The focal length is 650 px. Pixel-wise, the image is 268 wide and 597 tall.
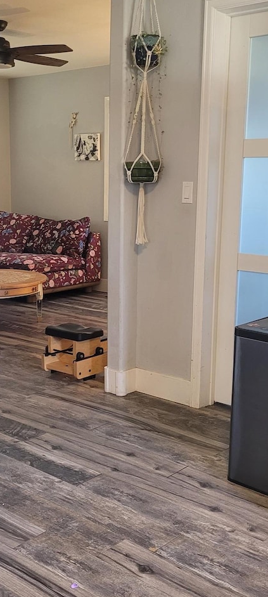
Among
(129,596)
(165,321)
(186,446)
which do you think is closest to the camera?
(129,596)

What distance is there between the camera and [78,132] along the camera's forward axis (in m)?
7.35

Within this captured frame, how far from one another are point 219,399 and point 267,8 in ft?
6.62

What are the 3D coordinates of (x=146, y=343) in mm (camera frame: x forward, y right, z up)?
(3771, 73, -259)

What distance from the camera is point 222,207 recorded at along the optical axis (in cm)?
346

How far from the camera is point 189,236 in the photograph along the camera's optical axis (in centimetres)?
347

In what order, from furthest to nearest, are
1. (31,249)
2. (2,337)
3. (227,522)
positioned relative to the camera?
(31,249) > (2,337) > (227,522)

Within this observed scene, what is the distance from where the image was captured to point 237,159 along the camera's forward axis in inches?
133

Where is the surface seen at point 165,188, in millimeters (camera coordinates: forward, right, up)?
(3544, 172, 596)

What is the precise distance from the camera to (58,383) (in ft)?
13.2

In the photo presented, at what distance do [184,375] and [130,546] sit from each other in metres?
1.47

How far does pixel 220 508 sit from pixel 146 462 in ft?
1.58

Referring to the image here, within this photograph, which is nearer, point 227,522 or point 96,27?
point 227,522

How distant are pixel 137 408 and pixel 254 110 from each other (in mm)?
1680

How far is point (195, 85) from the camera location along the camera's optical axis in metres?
3.34

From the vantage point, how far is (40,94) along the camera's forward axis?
772 centimetres

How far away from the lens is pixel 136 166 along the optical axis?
3.47 meters

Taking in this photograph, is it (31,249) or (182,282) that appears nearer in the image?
(182,282)

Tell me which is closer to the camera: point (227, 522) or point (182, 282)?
point (227, 522)

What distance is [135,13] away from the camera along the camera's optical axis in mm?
3466

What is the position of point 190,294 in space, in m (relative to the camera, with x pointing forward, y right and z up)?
(3.52, 0.30, 0.02)

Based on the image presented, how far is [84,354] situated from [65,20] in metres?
2.76

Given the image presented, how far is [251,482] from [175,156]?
1720mm
